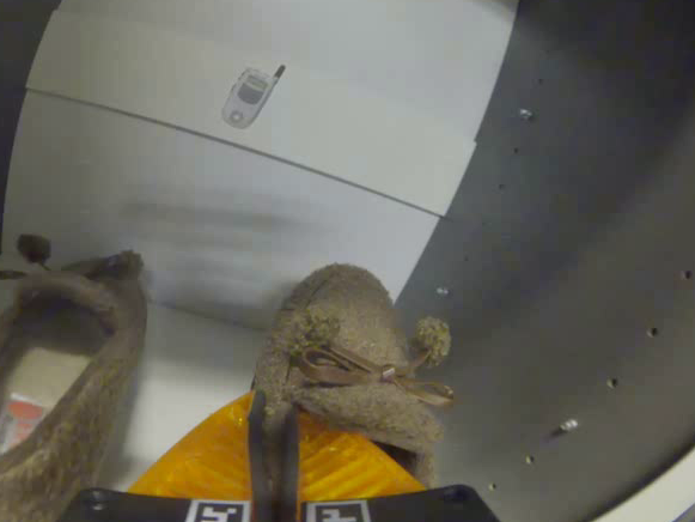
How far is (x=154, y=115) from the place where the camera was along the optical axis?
22.6 cm

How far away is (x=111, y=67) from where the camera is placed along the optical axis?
0.200 meters

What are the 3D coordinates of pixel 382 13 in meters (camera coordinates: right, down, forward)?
(0.035, -0.208, 0.237)

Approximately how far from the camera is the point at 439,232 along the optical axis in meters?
0.313

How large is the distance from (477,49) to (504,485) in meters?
0.345

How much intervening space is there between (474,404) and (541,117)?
0.213 metres

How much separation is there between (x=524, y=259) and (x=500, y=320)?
0.142 ft

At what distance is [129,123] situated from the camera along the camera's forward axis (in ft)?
0.732

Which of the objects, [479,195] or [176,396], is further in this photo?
[479,195]

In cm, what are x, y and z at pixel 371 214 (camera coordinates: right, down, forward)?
(1.9, -4.0, 30.1)

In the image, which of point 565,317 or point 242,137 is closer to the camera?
point 565,317

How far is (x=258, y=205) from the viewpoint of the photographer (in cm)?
27.5

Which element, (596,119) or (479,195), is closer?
(596,119)

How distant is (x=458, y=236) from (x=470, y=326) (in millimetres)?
81

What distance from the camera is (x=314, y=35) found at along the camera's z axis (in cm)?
23.2

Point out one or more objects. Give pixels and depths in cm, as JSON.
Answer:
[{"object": "shoe cabinet", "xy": [583, 269], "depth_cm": 17.6}]

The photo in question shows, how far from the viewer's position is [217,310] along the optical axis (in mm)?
307

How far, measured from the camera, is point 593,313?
16.2 cm
